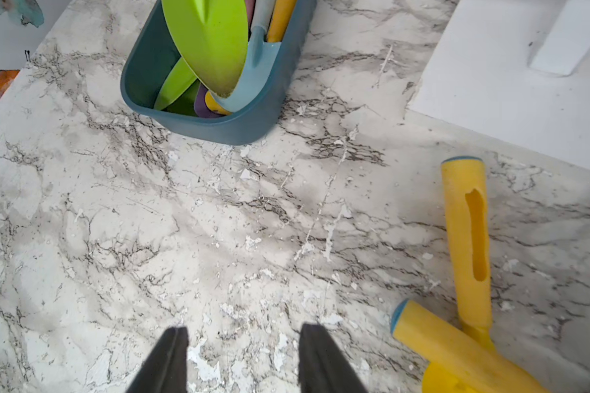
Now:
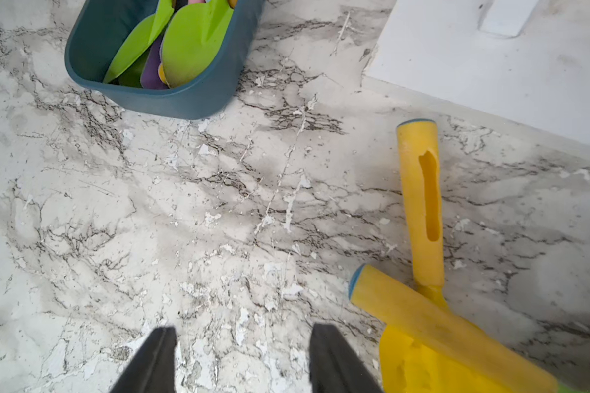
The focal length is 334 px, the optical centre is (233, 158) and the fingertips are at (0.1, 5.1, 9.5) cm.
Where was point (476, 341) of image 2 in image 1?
[527, 389]
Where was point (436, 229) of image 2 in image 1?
[483, 268]
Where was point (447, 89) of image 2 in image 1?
[495, 126]
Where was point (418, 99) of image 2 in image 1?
[464, 135]
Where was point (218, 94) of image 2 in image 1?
[262, 122]
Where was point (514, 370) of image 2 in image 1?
out of view
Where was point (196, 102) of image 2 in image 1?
[240, 129]
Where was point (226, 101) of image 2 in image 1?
[268, 129]
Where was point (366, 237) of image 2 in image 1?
[408, 271]
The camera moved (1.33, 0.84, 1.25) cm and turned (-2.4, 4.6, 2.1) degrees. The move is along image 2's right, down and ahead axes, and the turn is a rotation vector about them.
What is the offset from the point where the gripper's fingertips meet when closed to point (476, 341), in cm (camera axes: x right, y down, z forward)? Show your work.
Same point in image 1: (527, 389)
Lens distortion: small
With the camera's turn undone = (527, 389) rotated by (2.4, -4.6, -2.1) degrees = (483, 346)
Parallax in x = 483 - 476 = 7 px, too small to triangulate
Estimated depth: about 17.9 cm
Right of the camera: about 13.1 cm
Down from the camera: about 9.2 cm
Offset = (right, down, depth) - fingertips = (13.1, 9.2, 17.9) - (0.1, 5.1, 9.5) = (13.0, 4.1, 8.4) cm
Between the fingers? no
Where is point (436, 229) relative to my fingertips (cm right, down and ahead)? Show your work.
Same point in image 1: (483, 268)
Lens distortion: small, but non-square pixels can throw off triangulation
Estimated depth: about 21.3 cm
Right of the camera: about 12.9 cm
Down from the camera: about 4.2 cm
Offset = (right, down, depth) - fingertips = (12.9, 4.2, 21.3) - (0.1, 5.1, 9.5) = (12.8, -0.9, 11.8) cm
Between the fingers? no
